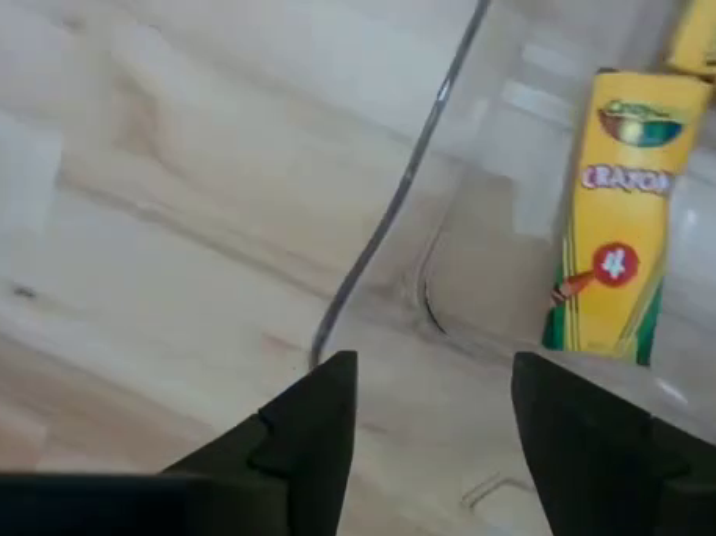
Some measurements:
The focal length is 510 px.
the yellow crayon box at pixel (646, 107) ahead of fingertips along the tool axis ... 8.7 cm
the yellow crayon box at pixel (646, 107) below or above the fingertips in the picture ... above
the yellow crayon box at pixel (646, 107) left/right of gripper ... right
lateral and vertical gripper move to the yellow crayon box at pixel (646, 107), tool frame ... right 7.7 cm, up 5.2 cm
